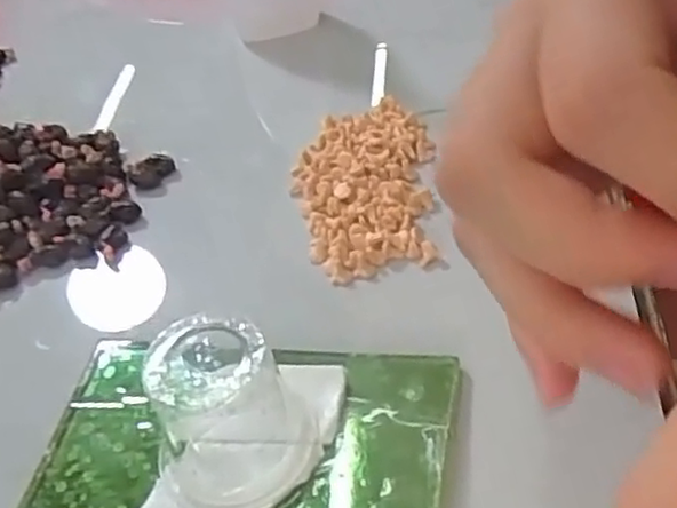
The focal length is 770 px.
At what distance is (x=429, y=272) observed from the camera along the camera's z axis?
0.800 ft

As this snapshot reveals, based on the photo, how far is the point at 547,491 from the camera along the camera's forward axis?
182mm

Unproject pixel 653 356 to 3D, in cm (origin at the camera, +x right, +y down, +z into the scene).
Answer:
(5.4, 1.8, 12.7)

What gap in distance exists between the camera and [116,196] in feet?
0.938

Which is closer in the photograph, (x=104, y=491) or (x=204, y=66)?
(x=104, y=491)

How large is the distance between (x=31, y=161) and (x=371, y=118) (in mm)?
124

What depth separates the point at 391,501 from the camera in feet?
0.609

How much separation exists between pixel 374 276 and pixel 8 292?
0.118m

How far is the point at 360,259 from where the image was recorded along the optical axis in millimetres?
245

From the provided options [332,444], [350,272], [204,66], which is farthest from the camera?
[204,66]

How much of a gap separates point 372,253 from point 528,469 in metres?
0.088

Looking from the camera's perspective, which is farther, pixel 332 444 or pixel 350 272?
pixel 350 272

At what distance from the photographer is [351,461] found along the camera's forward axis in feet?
0.636

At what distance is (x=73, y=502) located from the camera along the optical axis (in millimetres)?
201

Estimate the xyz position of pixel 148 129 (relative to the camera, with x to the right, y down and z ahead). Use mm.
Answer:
(-90, -61, 382)

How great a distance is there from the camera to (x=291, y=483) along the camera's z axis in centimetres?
19.2

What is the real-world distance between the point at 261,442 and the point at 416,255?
80mm

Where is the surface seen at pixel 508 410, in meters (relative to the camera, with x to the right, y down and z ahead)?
(0.045, 0.041, 0.202)

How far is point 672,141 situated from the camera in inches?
4.31

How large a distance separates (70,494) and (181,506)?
0.100 feet

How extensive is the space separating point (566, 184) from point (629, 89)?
0.83 inches

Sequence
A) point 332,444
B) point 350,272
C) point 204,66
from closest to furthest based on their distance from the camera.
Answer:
point 332,444 < point 350,272 < point 204,66
